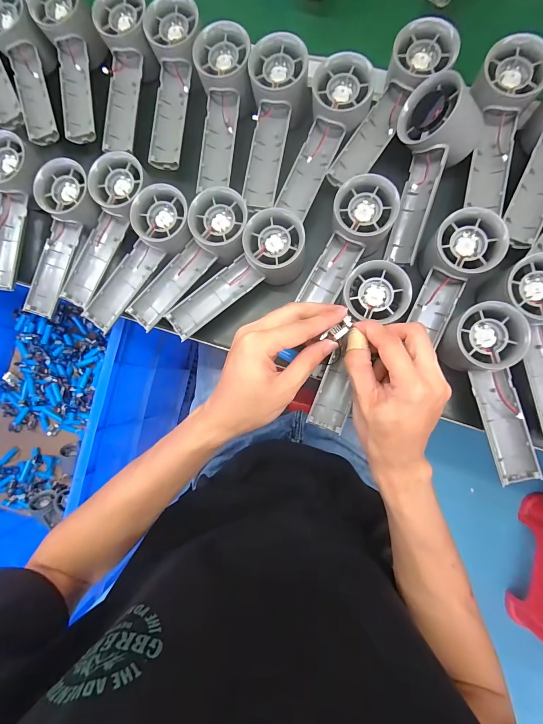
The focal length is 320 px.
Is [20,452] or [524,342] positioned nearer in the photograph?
[524,342]

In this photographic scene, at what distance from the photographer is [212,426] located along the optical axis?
0.888 feet

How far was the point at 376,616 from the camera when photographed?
0.266m

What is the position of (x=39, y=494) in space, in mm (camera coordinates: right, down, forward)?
(-538, 306, 747)

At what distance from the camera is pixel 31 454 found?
0.795 metres

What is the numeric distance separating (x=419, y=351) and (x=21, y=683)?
326 mm

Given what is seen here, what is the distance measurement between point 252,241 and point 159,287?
111mm

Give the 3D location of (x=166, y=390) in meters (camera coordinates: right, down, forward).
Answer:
(-0.216, 0.059, 0.660)

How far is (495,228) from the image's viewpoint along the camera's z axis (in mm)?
275

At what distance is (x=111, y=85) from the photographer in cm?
35.1

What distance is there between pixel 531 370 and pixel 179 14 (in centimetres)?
48.9

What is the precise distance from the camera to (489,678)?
27.6 centimetres

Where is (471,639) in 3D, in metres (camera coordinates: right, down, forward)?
(0.176, 0.244, 0.284)

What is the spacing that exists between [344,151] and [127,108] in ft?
0.802

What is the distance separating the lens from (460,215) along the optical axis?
27.3 centimetres

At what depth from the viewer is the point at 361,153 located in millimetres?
329

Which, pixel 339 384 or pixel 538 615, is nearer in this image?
pixel 339 384

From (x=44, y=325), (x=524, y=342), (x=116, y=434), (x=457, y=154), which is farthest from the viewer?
(x=44, y=325)

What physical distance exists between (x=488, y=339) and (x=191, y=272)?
288 mm

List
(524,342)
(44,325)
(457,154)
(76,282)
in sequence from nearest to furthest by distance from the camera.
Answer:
(524,342) → (457,154) → (76,282) → (44,325)

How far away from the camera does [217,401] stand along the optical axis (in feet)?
0.883

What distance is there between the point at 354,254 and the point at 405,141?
11.4cm

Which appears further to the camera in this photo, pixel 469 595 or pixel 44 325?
pixel 44 325
